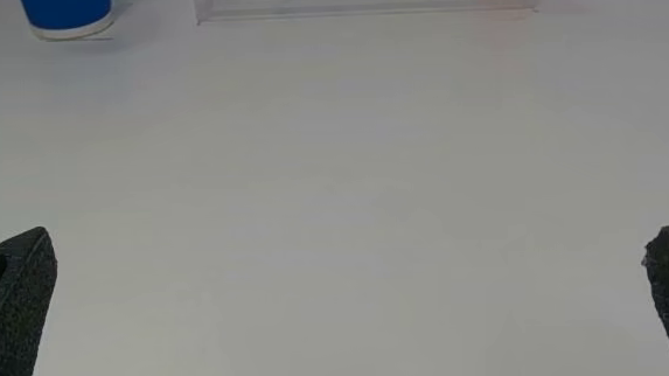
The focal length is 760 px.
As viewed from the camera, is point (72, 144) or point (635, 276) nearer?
point (635, 276)

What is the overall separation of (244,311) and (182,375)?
0.040 m

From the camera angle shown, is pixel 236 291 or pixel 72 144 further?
pixel 72 144

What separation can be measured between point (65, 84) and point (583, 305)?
1.123ft

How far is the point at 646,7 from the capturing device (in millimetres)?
547

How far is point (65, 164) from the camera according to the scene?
405 millimetres

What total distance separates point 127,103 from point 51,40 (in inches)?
4.87

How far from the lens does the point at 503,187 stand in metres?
0.374

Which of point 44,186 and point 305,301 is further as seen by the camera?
point 44,186

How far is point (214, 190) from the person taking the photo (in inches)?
14.94

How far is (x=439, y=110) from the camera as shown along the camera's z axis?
0.437 m

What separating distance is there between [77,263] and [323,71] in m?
0.212

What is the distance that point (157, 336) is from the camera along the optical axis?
11.63 inches

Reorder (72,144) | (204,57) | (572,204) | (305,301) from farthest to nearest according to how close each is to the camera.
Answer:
(204,57)
(72,144)
(572,204)
(305,301)

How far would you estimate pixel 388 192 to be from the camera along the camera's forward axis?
0.373m

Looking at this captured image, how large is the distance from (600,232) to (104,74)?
32.0 cm

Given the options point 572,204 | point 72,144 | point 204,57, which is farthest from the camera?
point 204,57

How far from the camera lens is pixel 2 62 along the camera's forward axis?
0.510 meters

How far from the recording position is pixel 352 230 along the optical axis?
349 millimetres

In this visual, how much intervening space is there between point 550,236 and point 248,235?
137 millimetres

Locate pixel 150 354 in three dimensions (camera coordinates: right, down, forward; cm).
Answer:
(-7.3, 6.6, 28.8)

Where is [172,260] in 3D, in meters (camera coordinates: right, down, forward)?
(-0.073, 0.033, 0.335)

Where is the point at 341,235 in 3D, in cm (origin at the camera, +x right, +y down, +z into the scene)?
(0.3, 2.2, 34.6)
